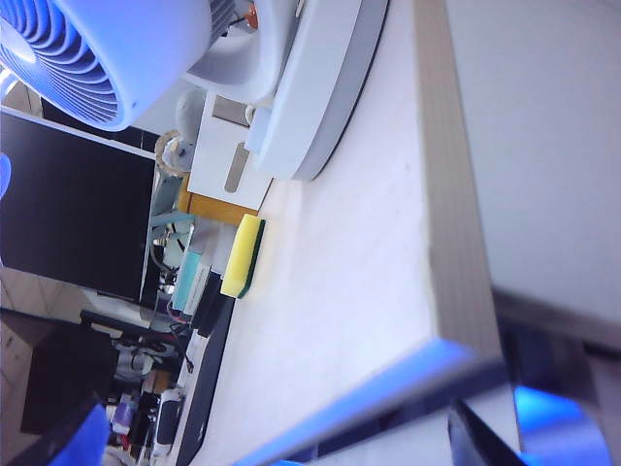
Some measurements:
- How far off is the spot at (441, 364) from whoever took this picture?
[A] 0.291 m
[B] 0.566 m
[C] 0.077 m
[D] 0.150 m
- [D]
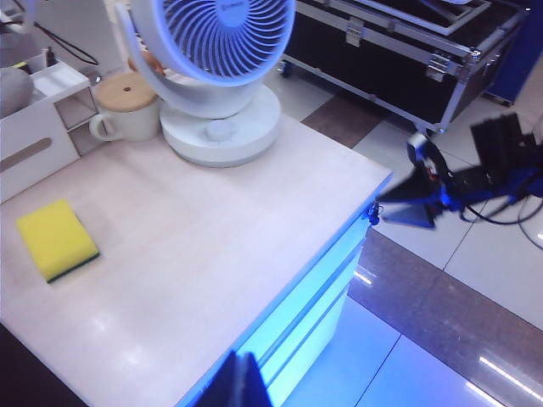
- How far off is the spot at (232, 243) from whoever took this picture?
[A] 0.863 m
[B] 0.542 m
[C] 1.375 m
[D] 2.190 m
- [B]
